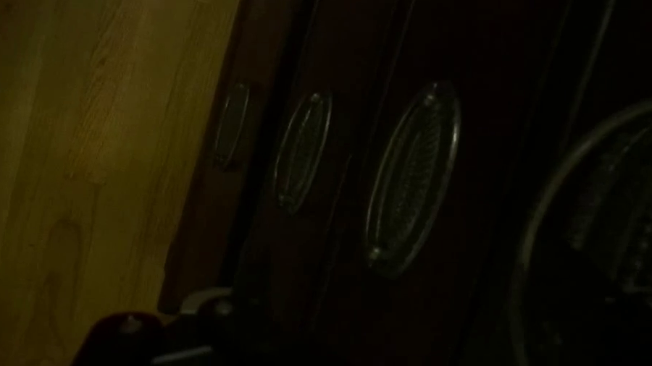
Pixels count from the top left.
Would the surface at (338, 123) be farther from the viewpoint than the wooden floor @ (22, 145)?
no
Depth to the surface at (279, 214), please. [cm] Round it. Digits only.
45
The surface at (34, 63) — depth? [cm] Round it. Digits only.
72
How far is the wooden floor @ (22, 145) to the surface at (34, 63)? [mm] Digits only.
117
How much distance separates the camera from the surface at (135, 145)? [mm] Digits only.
798
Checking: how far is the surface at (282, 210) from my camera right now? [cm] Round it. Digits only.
44
